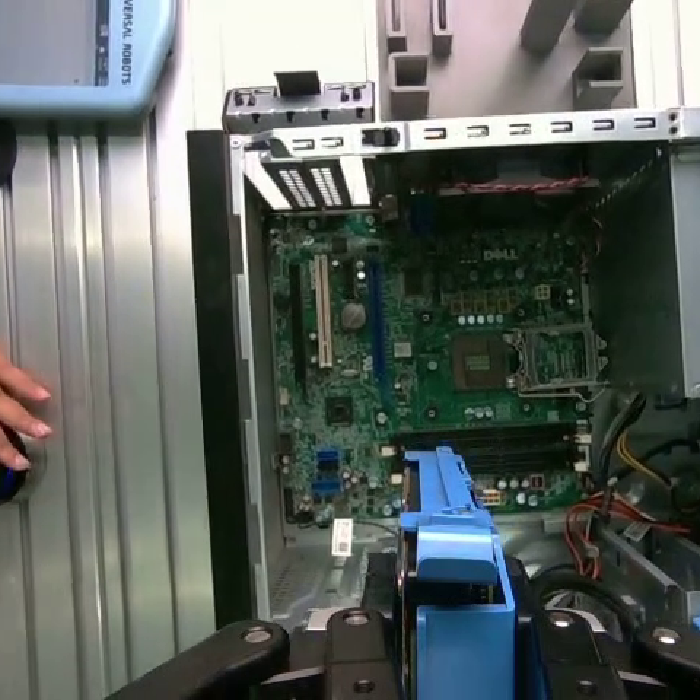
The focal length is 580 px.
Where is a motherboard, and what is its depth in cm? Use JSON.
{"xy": [420, 341], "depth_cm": 45.1}
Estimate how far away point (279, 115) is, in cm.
33.5
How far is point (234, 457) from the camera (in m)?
0.29
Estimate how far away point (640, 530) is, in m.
0.42
